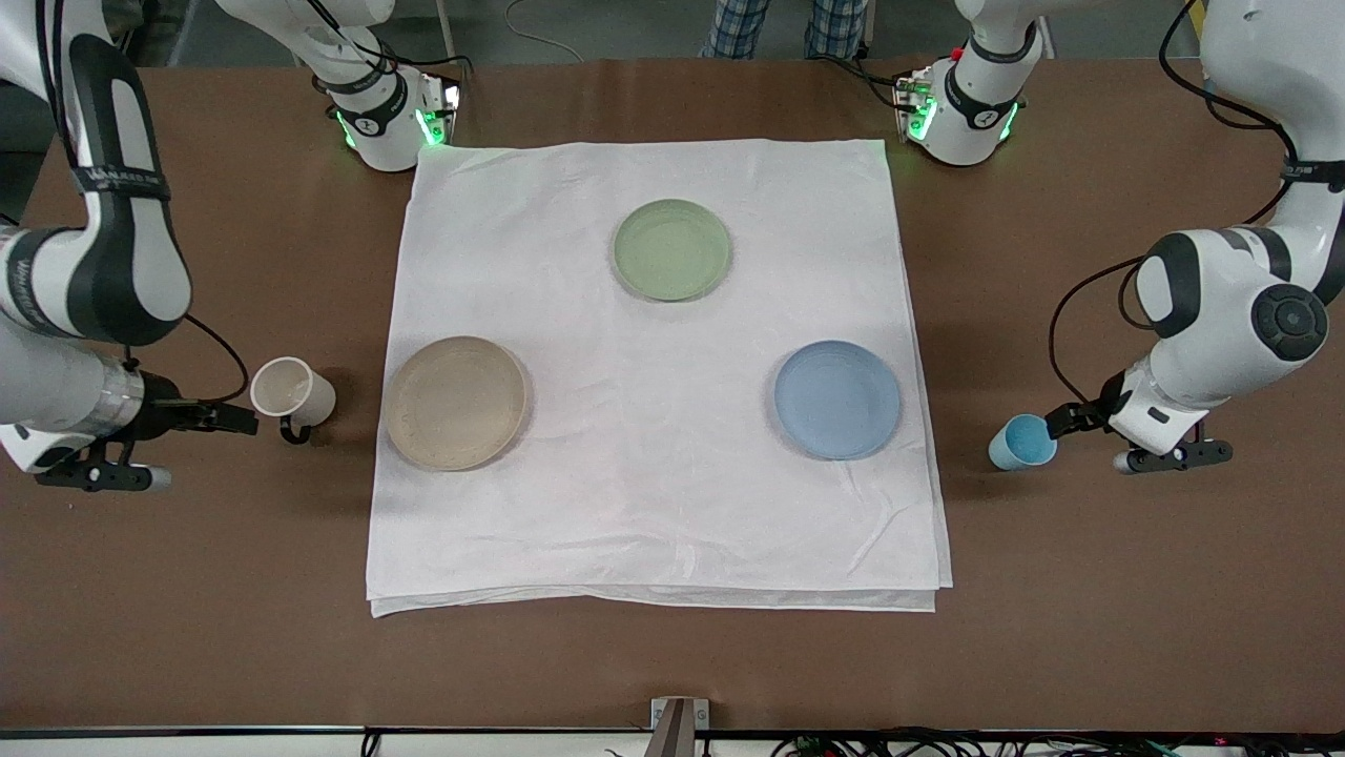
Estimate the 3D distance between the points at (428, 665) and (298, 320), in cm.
63.2
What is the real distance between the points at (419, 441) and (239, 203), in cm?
62.2
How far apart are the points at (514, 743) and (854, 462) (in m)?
0.652
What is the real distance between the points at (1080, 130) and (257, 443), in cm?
158.9
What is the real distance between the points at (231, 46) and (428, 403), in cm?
222.1
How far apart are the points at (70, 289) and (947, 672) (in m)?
1.103
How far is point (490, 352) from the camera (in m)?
1.143
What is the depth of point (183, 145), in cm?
132.6
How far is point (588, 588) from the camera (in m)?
1.011
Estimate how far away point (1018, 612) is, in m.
1.002
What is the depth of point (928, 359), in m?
1.142
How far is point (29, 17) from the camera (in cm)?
55.1
